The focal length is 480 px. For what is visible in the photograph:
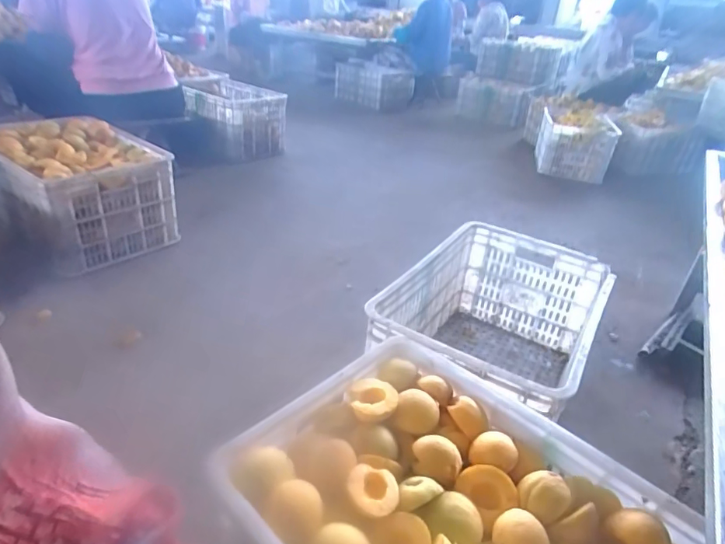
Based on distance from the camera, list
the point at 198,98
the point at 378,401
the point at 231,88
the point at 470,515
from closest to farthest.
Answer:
the point at 470,515 < the point at 378,401 < the point at 198,98 < the point at 231,88

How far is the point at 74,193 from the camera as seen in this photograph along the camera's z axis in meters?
1.182

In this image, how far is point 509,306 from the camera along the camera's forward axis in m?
1.208

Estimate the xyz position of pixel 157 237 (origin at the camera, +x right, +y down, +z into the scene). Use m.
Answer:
(-0.604, -0.102, 1.429)

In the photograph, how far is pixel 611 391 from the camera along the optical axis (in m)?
1.139

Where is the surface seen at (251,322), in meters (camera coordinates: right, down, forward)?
(-0.274, 0.126, 1.189)

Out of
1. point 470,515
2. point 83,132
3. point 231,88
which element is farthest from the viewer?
point 231,88

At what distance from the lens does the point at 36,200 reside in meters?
1.179

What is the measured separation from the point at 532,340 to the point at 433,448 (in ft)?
2.426

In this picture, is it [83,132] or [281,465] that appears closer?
[281,465]

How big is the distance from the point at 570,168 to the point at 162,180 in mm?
2050

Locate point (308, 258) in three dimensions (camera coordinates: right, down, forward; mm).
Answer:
(-169, -42, 1496)

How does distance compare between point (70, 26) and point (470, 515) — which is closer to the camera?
point (470, 515)

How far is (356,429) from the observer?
0.623m

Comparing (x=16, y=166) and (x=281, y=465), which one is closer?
(x=281, y=465)

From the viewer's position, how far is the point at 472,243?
1.221 metres

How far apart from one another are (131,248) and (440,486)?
1167 mm

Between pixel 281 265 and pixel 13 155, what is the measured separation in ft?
2.376

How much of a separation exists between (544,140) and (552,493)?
7.131 ft

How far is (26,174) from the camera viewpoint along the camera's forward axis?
1168mm

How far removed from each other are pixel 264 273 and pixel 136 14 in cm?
88.6

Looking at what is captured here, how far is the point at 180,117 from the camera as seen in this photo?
6.496 feet

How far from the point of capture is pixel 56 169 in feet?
3.978
